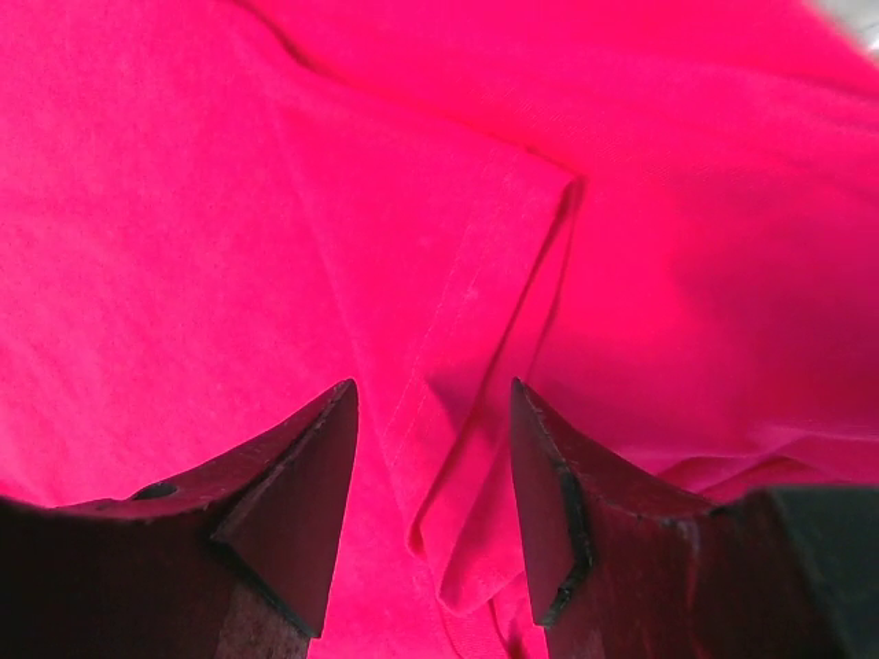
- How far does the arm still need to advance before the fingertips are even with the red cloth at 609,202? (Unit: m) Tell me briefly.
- Roughly 0.033 meters.
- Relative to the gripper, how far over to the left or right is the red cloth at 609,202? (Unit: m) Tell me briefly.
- For the red cloth at 609,202: 0.046 meters to the right.
